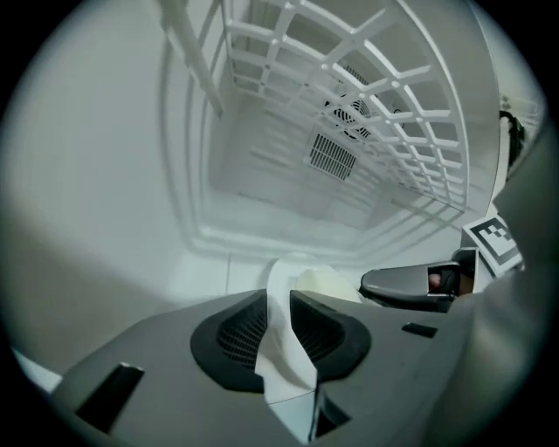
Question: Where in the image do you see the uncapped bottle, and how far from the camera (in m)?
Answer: The camera can't see the uncapped bottle from here.

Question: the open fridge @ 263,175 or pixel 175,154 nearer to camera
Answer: Pixel 175,154 is nearer.

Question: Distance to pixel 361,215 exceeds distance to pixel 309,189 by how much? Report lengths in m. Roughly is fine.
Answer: Pixel 361,215 is farther by 0.05 m.

